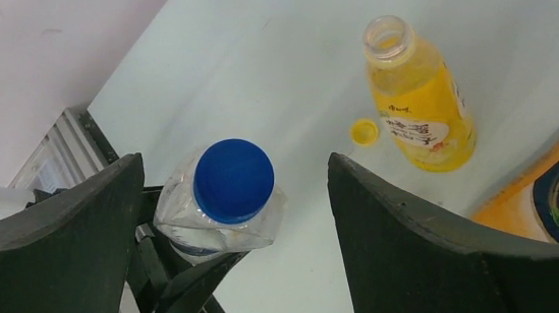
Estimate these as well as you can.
- Starting your eye at the yellow cap at <366, 132> in the image and moving it to the blue cap at <234, 173>, does your gaze move left or right?
- Left.
- Would turning the camera right reduce the error in centring the yellow bottle at <424, 114>?
- Yes.
- Which way would you flick the yellow cap at <366, 132>, left or right from the camera's view, to widen its gap to the blue cap at <234, 173>?
- Right.
- If the blue cap at <234, 173> and the yellow cap at <366, 132> were slid sideways until both sat on one line of sight from the camera, which would be hidden behind the other, the yellow cap at <366, 132> or the blue cap at <234, 173>?
- The yellow cap.
